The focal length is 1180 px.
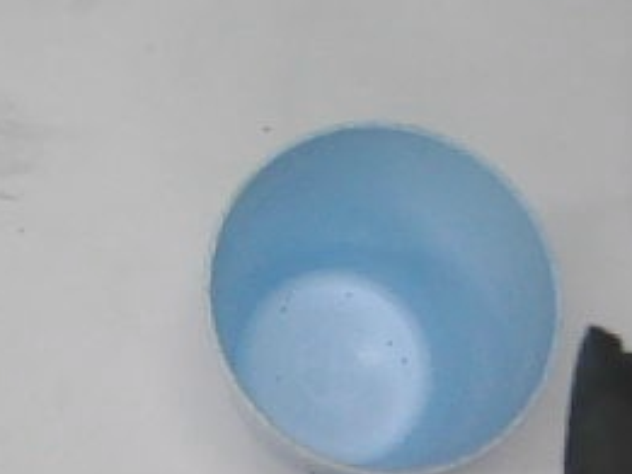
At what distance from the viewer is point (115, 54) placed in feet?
1.131

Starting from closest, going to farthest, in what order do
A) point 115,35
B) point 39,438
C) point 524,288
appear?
point 524,288 → point 39,438 → point 115,35

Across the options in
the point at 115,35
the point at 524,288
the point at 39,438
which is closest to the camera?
the point at 524,288

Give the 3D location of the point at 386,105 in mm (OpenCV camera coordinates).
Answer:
(21, -39, 351)

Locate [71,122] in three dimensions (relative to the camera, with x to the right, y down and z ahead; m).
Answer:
(-0.070, -0.033, 0.336)

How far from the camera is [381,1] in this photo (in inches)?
14.23

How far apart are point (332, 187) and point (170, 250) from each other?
0.066 metres

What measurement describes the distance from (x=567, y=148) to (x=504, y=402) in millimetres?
107

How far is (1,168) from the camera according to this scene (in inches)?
12.95

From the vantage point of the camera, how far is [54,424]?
30.9 centimetres

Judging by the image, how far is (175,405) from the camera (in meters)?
0.315

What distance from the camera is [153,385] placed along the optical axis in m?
0.316

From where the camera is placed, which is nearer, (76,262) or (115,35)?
(76,262)

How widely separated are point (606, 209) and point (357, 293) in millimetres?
78

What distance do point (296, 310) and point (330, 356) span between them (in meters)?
0.015

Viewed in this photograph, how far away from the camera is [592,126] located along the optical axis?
0.356 m

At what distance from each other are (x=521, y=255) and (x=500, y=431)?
0.133ft

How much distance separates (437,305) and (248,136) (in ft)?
0.245

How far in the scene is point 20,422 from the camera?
1.012 ft

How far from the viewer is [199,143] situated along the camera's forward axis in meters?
0.339

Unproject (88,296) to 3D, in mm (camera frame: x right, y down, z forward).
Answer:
(-62, 16, 321)

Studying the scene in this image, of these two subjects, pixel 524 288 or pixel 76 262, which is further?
pixel 76 262
